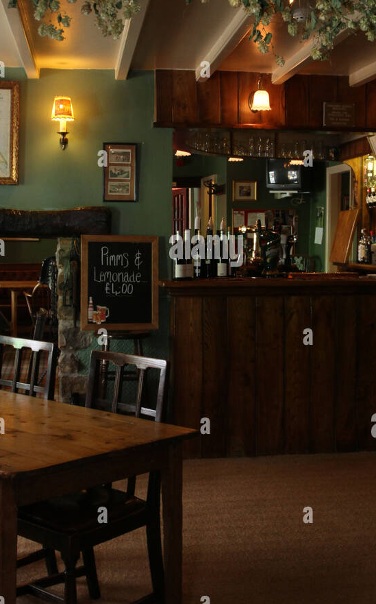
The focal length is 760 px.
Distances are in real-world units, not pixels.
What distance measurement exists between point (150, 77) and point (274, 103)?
0.94m

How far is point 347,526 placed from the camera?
157 inches

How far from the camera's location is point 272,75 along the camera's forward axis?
5500mm

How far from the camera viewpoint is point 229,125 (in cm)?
549

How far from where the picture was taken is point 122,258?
551cm

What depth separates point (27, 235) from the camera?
545cm

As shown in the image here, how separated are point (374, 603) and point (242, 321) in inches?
97.8

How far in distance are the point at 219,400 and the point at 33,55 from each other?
8.75 feet

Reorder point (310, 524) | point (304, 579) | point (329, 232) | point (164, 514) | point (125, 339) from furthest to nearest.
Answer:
point (329, 232), point (125, 339), point (310, 524), point (304, 579), point (164, 514)

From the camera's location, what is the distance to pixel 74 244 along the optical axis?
5.54 m

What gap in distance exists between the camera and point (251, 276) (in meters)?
5.86

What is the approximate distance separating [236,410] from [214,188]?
458 centimetres

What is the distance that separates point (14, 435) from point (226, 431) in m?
2.82

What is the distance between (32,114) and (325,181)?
4.48 m

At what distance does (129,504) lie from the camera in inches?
114

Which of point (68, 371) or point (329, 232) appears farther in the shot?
point (329, 232)

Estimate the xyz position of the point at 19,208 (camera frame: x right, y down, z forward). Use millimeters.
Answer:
(-1216, -679, 5475)

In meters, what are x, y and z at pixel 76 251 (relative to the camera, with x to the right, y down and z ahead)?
(-0.82, -0.37, 5.55)

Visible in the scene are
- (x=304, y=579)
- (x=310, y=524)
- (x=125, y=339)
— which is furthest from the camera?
(x=125, y=339)

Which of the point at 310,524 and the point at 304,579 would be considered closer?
the point at 304,579

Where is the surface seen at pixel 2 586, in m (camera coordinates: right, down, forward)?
(-0.55, 0.84, 2.28)

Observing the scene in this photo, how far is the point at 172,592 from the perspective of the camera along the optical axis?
2792 millimetres

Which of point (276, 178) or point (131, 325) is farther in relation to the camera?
point (276, 178)
